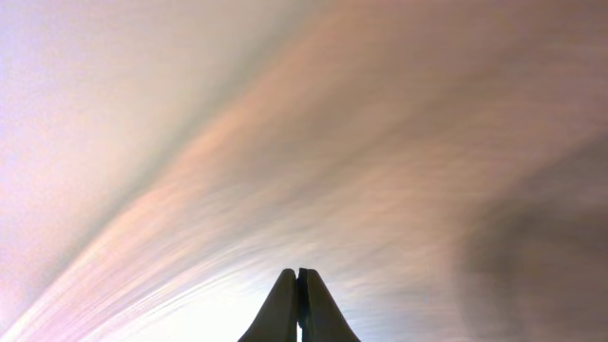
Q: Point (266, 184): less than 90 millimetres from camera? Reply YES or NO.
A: NO
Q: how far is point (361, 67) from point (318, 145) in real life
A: ~50 millimetres
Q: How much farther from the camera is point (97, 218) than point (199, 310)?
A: ~136 millimetres
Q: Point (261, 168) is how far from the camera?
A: ~197 millimetres
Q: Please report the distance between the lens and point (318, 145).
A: ~174 millimetres
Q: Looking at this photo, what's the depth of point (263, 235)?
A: ~179 millimetres
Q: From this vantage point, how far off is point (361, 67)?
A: ~172 millimetres
